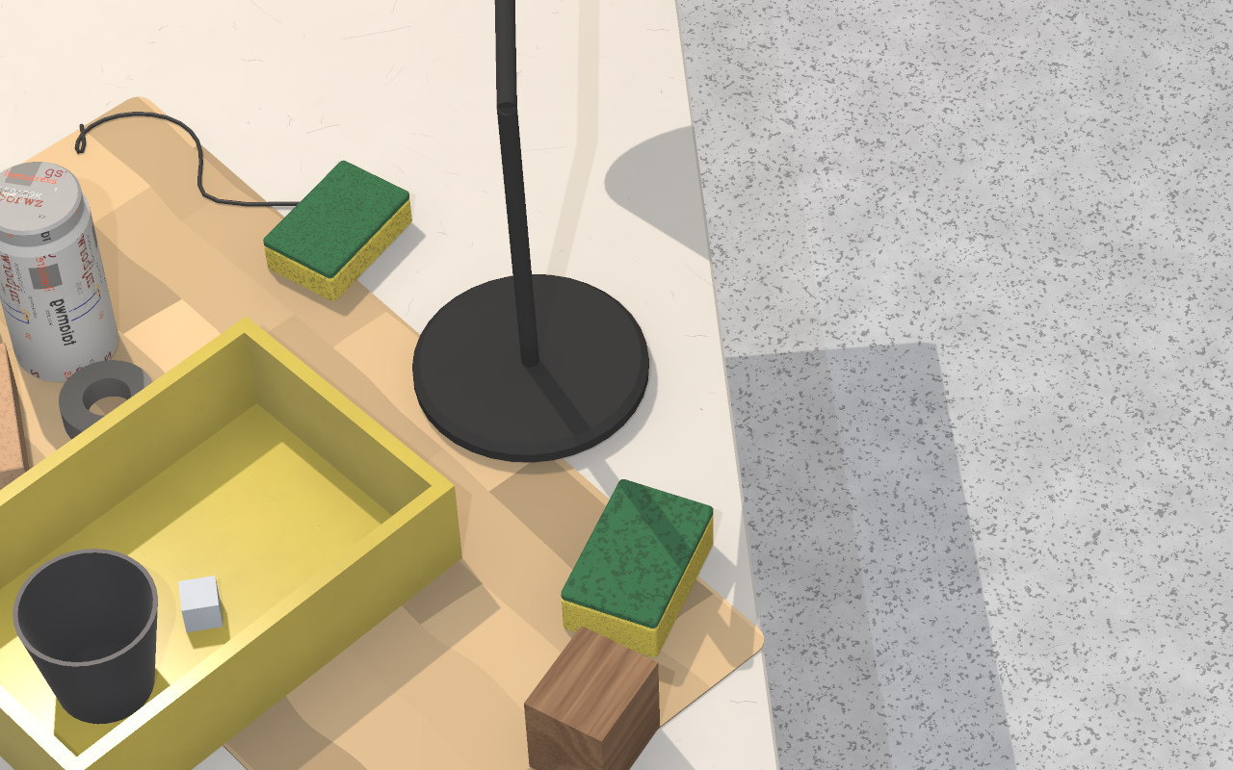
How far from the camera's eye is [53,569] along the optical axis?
1.93 meters

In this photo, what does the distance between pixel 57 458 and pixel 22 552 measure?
0.07 metres

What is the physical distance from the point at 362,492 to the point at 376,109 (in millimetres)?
354

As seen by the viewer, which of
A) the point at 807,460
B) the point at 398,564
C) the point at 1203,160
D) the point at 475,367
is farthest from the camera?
the point at 1203,160

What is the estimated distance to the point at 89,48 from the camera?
2.34 m

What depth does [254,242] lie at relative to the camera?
2210 millimetres

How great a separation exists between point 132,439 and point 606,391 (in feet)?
1.02

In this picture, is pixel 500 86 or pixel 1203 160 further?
pixel 1203 160

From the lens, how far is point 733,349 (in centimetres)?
302.9

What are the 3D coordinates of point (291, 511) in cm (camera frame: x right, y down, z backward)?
(-21.0, 8.2, -205.4)

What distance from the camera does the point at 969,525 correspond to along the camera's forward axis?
2.89m

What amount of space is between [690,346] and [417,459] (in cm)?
24.4

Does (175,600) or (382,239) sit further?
(382,239)

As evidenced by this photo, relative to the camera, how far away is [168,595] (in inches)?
79.26

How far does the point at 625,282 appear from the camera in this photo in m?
2.18

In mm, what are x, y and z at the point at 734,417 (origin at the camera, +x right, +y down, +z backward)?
(110, 30, -2976)

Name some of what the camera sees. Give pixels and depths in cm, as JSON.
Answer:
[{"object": "sponge", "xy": [337, 230], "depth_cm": 217.3}]

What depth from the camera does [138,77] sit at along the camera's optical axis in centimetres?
232.0
